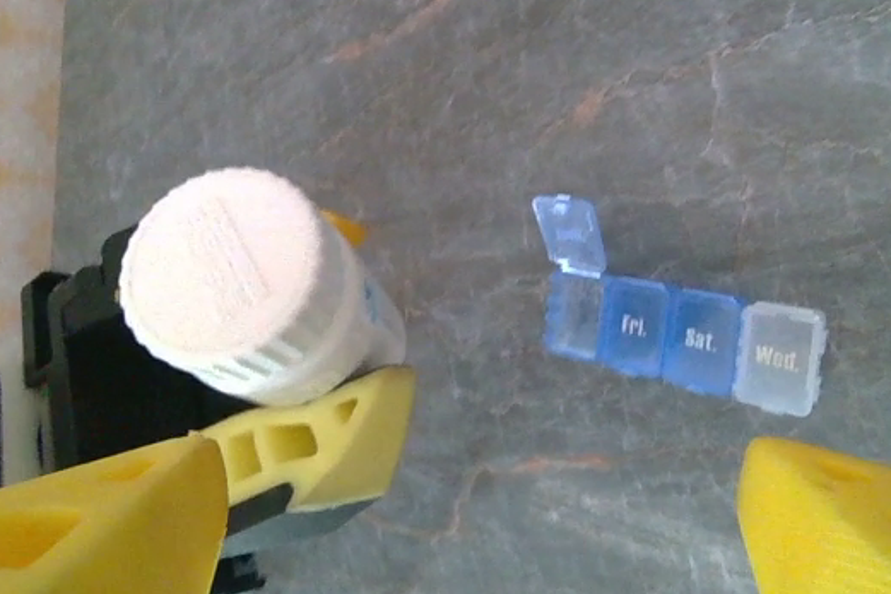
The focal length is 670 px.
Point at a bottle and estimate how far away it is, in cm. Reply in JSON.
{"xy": [243, 291], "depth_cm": 12.5}
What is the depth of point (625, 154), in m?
0.310
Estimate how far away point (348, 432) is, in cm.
15.4
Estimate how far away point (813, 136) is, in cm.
26.6
